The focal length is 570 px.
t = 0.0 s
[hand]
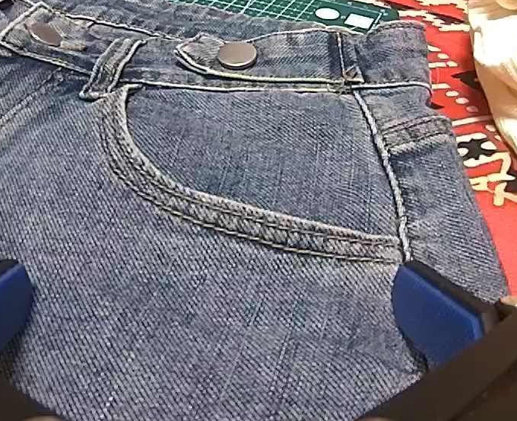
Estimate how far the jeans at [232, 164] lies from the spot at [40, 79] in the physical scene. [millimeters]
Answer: 94
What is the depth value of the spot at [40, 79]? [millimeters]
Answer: 218
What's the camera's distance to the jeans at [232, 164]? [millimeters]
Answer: 192
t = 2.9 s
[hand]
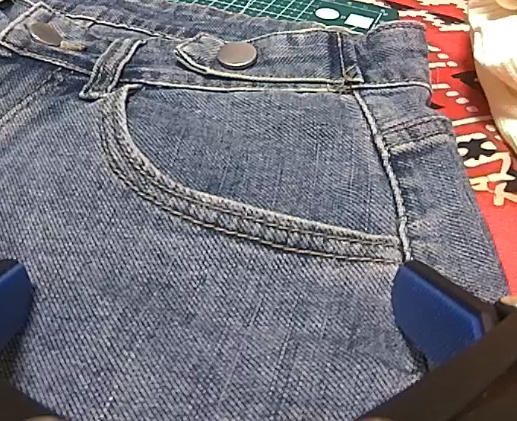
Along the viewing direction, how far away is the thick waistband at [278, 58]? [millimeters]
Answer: 237
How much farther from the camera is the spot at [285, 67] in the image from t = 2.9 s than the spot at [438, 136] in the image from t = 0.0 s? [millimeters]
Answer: 34
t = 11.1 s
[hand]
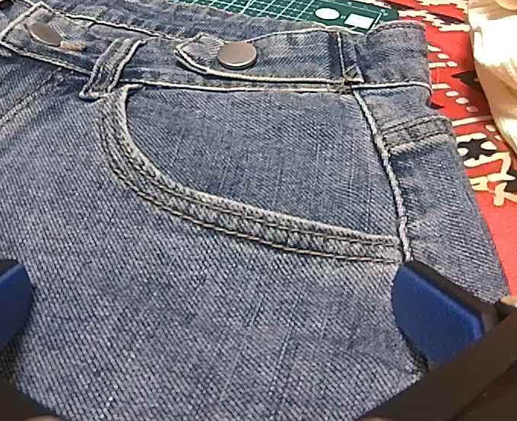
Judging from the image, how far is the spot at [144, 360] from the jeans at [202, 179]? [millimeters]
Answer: 68
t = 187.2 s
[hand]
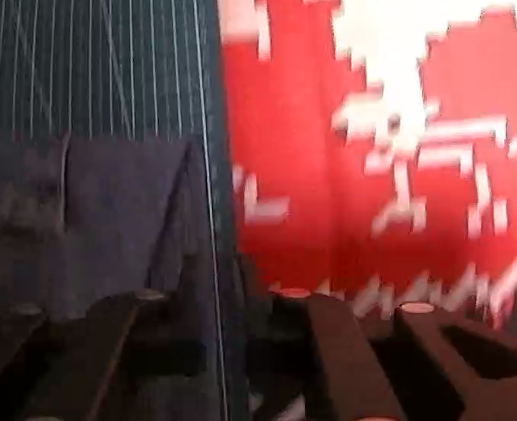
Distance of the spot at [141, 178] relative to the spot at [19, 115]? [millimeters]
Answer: 84
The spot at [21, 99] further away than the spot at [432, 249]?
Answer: yes
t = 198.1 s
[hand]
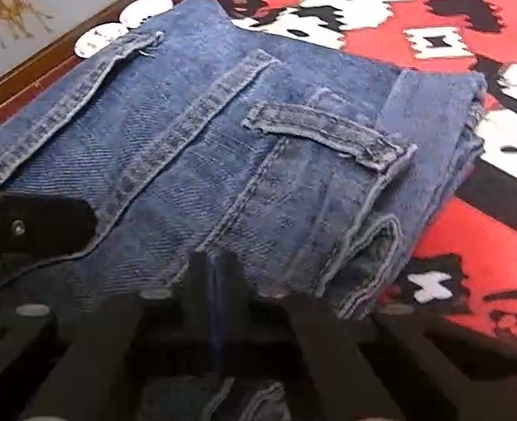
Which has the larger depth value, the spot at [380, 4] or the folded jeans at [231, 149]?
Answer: spot at [380, 4]
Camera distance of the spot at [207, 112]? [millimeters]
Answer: 217
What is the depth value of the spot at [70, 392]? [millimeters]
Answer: 65
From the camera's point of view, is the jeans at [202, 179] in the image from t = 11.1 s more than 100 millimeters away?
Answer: yes
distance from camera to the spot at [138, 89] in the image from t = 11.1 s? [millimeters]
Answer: 219
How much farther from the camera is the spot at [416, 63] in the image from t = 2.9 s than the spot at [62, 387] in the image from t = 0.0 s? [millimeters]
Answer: 108
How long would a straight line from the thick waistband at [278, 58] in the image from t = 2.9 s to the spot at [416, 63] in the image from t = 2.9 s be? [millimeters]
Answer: 62
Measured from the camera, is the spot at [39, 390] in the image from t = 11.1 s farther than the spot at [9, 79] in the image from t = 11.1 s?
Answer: no
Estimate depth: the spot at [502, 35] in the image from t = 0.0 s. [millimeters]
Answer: 221
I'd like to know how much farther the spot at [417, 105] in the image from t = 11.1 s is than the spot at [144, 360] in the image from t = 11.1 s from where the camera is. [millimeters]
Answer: 76
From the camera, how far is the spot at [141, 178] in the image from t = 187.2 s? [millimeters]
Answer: 201
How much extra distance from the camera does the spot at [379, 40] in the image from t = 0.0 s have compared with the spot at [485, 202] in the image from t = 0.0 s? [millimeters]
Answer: 47
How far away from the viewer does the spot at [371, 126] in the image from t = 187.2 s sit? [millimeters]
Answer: 219
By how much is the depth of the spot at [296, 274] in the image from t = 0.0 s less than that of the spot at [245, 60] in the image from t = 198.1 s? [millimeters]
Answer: 69
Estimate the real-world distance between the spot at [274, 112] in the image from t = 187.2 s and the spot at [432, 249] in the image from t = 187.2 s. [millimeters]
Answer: 83
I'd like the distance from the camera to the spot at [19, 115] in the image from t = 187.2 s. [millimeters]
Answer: 241
